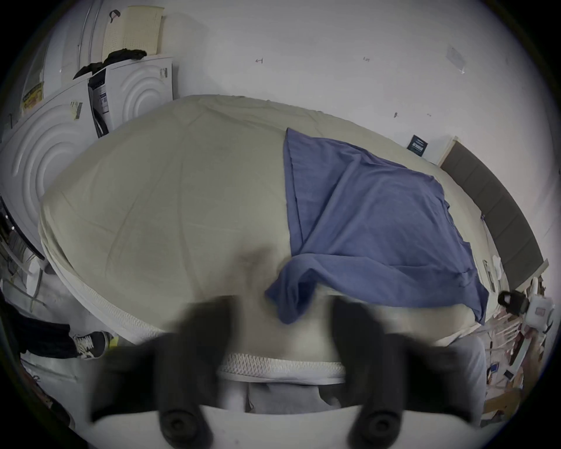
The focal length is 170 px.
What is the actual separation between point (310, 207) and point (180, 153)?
0.305 meters

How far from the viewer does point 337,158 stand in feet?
1.248

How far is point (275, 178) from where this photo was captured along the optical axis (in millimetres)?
296

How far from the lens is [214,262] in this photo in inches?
7.09

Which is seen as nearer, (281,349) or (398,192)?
(281,349)

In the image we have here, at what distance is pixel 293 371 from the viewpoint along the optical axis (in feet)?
0.382

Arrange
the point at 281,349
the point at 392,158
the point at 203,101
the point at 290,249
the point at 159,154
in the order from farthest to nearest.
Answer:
the point at 203,101 > the point at 392,158 > the point at 159,154 > the point at 290,249 > the point at 281,349

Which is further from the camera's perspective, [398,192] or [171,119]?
[171,119]

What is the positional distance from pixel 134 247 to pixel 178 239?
70 mm

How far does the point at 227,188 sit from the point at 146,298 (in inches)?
7.86

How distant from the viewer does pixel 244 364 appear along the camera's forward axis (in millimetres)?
114

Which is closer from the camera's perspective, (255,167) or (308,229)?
(308,229)

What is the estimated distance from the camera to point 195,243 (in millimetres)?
189

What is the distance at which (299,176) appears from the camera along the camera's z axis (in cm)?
30.8

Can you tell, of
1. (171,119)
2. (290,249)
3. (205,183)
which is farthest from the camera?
(171,119)

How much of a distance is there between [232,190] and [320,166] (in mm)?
204

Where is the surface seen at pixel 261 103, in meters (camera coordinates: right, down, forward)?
(-0.100, -0.627, 0.707)

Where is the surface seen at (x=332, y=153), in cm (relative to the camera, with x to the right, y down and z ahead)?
(13.2, -18.5, 38.8)

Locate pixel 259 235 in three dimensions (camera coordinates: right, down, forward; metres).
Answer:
(-0.027, 0.014, 0.215)

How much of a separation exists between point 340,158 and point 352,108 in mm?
826

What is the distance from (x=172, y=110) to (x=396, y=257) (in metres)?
0.914

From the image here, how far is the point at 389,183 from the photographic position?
36.4 cm

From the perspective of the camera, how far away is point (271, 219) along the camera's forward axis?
235 mm
